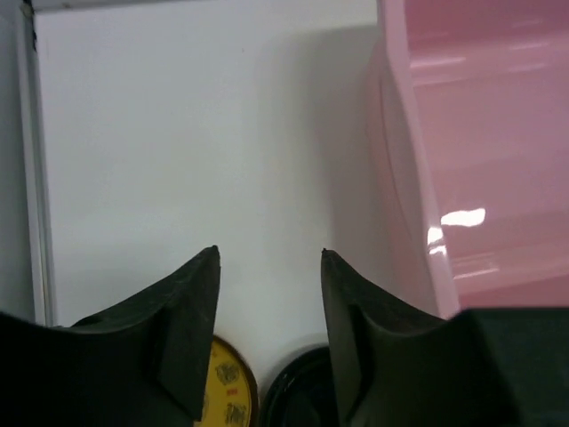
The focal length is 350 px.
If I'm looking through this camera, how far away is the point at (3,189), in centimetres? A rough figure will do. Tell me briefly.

About 35 cm from the camera.

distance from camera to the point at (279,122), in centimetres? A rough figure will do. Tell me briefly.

Somewhere near 37 cm.

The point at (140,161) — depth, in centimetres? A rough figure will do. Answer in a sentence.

Its depth is about 36 cm.

